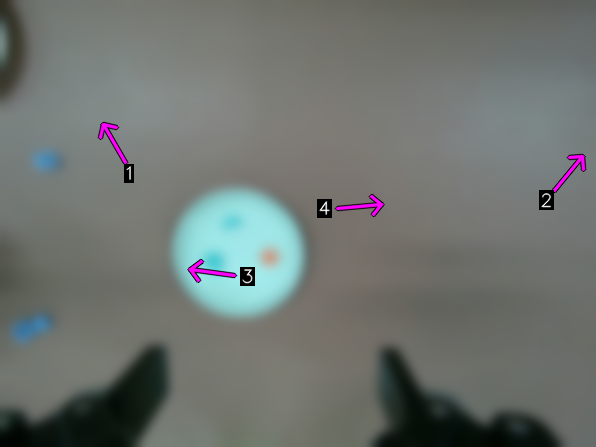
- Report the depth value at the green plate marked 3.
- 565 mm
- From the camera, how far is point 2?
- 538 mm
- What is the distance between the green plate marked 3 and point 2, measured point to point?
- 623 mm
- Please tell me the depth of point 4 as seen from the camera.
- 556 mm
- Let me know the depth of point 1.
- 538 mm
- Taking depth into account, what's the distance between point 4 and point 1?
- 437 mm
